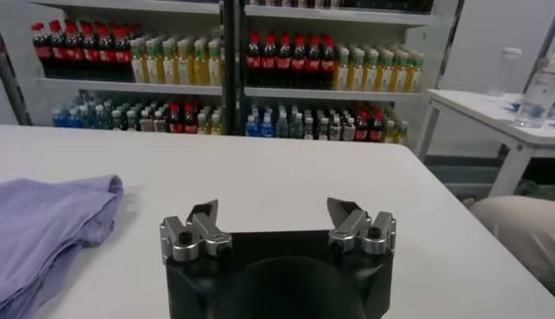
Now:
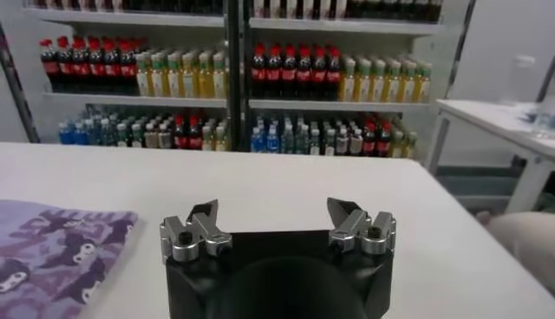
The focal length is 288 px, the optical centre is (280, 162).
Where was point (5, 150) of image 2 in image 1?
[8, 133]
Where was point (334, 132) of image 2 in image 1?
[327, 120]
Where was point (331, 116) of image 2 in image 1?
[325, 105]
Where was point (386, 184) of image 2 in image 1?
[377, 166]
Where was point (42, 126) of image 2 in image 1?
[35, 112]
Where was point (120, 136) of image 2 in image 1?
[115, 123]
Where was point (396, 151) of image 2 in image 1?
[388, 139]
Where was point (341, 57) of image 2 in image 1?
[335, 46]
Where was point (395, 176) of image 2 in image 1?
[385, 159]
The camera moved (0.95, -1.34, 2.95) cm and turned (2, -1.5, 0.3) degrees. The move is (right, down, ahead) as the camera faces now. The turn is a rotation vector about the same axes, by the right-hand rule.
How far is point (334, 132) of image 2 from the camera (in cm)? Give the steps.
Same point in image 1: (327, 120)
Lens distortion: small
With the camera's turn undone = (327, 120) rotated by (-2, 1.5, -0.3) degrees = (334, 130)
Shift in y = 130 - 132 = -2 px, too small to triangulate
Estimated depth ≈ 147.5 cm
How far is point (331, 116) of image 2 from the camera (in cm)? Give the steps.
Same point in image 1: (325, 105)
Lens distortion: small
With the camera's turn undone = (325, 105) rotated by (-2, 1.5, -0.3) degrees = (332, 115)
Shift in x = 332 - 331 = 1 px, too small to triangulate
Estimated depth ≈ 166.1 cm
